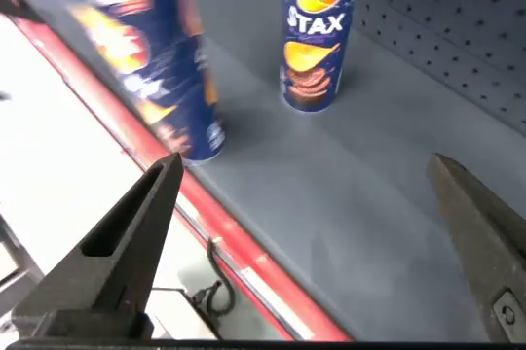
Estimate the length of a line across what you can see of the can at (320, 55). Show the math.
Actual span ≈ 5.5 cm
Edges: (284, 54), (343, 56)
Span in pixels = √((343 - 284)² + (56 - 54)²) = 59 px
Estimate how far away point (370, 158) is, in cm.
34.7
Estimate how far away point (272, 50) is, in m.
0.421
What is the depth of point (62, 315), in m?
0.063
